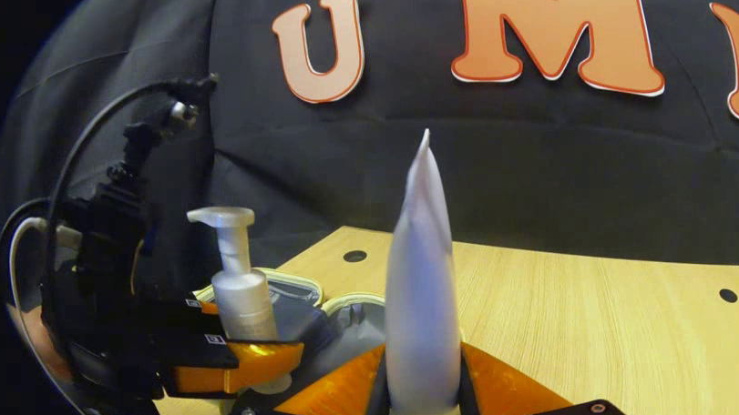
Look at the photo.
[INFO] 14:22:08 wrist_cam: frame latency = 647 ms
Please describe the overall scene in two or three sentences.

A gripper holds a smooth, pale, tapering object upright in the centre, above a light wooden surface. To the left, a second gripper with orange fingers is beside a white pump bottle, and grey containers with pale rims lie behind. Dark fabric covers the background, with large decorative letters along the top.

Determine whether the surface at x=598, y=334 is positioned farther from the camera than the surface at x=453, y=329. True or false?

True

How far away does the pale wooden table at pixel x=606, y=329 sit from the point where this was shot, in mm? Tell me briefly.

300 mm or so.

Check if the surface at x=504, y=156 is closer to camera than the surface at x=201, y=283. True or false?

True

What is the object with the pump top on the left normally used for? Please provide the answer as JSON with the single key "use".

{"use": "dispensing a liquid or foam, such as soap"}

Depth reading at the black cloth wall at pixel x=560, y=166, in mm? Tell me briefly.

Somewhere near 425 mm.

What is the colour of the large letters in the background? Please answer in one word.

Orange

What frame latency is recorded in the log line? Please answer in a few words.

647 ms

